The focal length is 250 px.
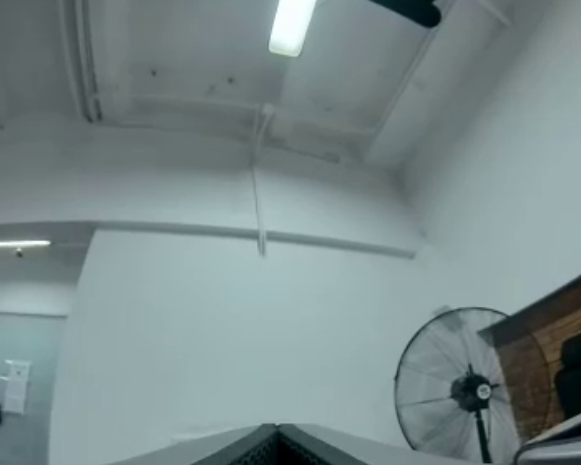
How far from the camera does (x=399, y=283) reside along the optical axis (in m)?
1.674

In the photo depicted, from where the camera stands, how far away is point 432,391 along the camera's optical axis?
34.19 inches

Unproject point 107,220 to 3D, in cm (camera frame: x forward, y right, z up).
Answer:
(123.9, -102.2, 12.2)

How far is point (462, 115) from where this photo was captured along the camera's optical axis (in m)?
1.787

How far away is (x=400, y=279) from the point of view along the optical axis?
1699 mm

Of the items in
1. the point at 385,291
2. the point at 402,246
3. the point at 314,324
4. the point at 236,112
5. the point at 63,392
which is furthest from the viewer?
the point at 236,112

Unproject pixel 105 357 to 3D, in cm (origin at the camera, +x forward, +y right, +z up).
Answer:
(82.1, -80.8, -50.0)

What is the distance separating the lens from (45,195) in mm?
1226

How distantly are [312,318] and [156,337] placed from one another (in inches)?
31.40

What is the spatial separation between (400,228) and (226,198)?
135.4cm

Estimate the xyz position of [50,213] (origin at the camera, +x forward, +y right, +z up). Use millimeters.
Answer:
(1155, -1396, 208)

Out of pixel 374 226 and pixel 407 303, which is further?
pixel 374 226

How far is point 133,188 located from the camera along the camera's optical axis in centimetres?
145.0

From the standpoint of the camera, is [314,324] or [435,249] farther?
[435,249]

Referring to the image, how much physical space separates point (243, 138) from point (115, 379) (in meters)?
1.959

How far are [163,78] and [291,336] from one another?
2101 millimetres

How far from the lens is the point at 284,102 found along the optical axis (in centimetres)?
201.8

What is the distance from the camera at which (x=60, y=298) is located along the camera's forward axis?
213.4cm

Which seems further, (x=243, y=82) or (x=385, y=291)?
(x=243, y=82)

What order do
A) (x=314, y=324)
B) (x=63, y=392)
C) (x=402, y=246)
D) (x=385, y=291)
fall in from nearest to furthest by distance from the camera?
(x=63, y=392) < (x=314, y=324) < (x=385, y=291) < (x=402, y=246)

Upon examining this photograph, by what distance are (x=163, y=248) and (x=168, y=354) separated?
0.595 meters

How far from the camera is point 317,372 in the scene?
108.3 cm

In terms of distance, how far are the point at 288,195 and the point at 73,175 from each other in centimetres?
147.8
